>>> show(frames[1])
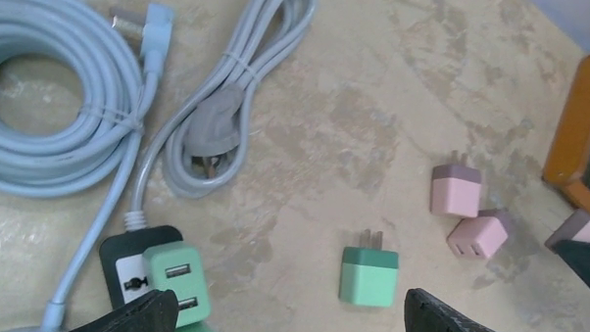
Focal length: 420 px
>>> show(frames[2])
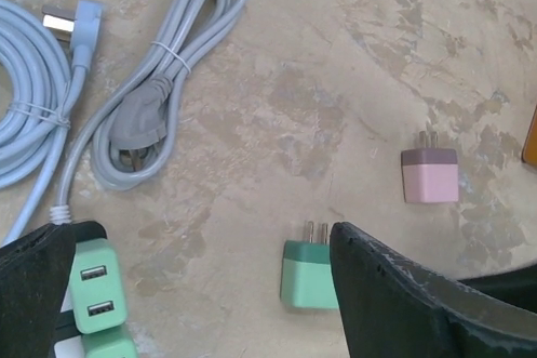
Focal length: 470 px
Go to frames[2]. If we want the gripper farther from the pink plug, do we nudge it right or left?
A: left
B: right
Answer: A
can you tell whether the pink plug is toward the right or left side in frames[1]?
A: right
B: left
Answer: A
